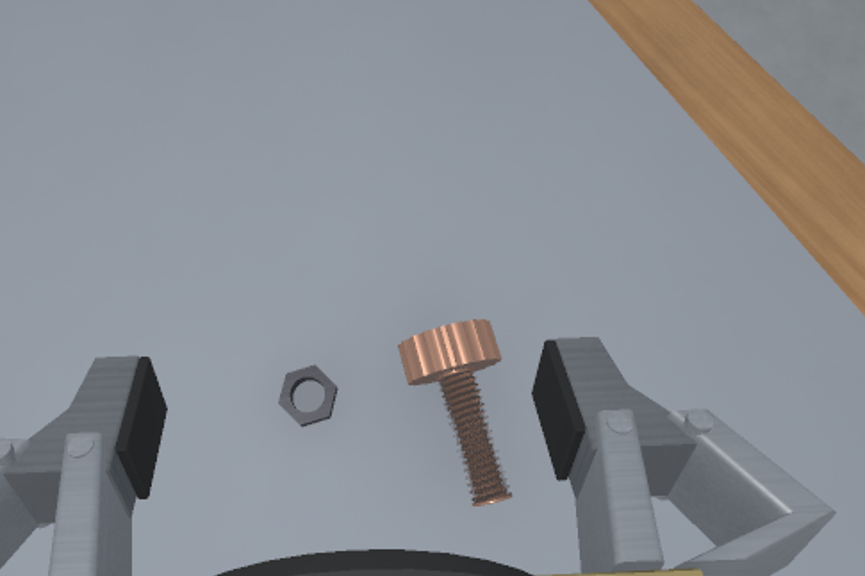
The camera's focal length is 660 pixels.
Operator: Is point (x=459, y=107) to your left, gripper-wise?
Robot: no
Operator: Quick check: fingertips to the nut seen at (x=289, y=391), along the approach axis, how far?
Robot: 3.1 cm
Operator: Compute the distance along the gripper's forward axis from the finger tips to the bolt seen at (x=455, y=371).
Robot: 2.6 cm
